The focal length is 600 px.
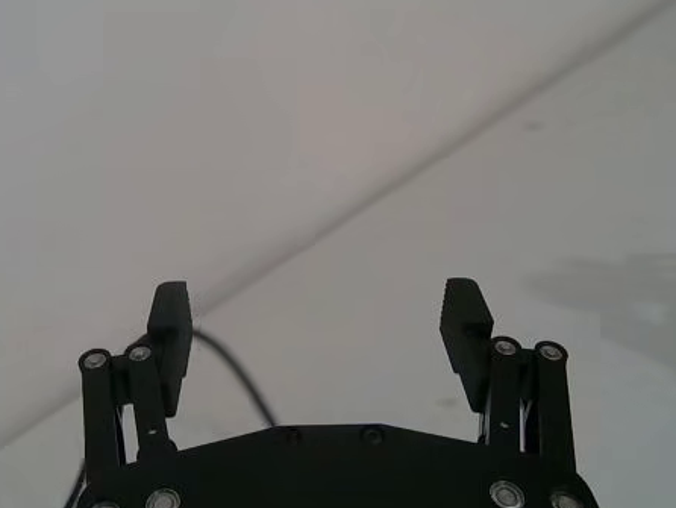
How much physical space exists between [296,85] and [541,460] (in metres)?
0.327

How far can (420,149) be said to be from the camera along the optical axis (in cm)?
50.7

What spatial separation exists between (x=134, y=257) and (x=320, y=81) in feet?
0.576

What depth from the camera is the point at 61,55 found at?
0.929 feet

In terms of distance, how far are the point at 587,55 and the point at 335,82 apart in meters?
0.318

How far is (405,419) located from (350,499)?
202 millimetres

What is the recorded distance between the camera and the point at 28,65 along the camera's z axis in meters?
0.274

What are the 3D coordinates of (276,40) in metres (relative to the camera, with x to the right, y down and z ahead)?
(-0.039, -0.137, 0.375)

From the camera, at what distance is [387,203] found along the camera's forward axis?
47.4 centimetres

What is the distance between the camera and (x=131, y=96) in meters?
0.316

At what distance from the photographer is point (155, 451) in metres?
0.119

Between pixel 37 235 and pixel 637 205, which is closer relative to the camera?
pixel 37 235

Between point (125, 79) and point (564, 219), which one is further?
point (564, 219)

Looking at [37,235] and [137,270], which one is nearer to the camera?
[37,235]

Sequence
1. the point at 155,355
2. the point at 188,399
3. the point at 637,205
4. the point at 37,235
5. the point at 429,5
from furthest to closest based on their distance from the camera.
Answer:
the point at 429,5
the point at 637,205
the point at 188,399
the point at 37,235
the point at 155,355

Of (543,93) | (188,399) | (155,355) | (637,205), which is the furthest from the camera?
(543,93)

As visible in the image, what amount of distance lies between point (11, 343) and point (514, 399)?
11.32 inches

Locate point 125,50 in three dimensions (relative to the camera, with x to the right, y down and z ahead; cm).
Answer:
(-11.4, -10.8, 30.6)

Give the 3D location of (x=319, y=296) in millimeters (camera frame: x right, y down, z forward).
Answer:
(-13, 28, 400)

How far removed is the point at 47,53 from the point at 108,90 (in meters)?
0.036

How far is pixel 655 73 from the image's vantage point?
55.2 centimetres

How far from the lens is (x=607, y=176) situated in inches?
17.13

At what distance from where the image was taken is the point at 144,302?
1.204ft
